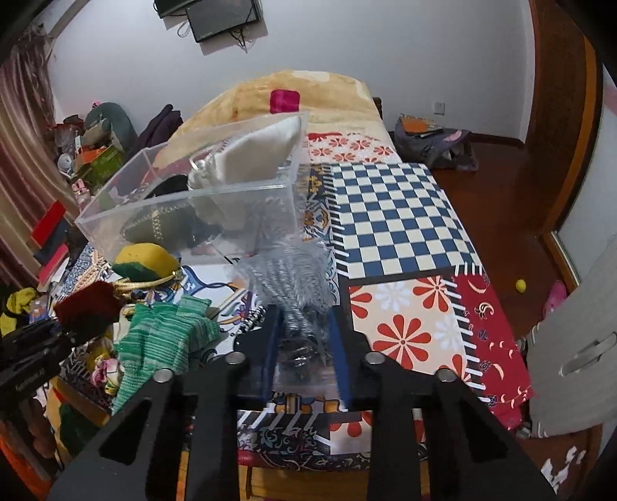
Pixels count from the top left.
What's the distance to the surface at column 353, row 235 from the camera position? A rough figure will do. Around 20 centimetres.
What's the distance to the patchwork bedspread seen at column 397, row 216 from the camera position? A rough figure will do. Around 21 centimetres.
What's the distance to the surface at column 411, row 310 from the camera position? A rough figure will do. Around 15 centimetres.
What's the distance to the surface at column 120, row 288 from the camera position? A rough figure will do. Around 16 centimetres.
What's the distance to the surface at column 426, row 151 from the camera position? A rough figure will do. Around 106 centimetres.
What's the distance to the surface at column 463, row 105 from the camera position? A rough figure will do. Around 111 centimetres.
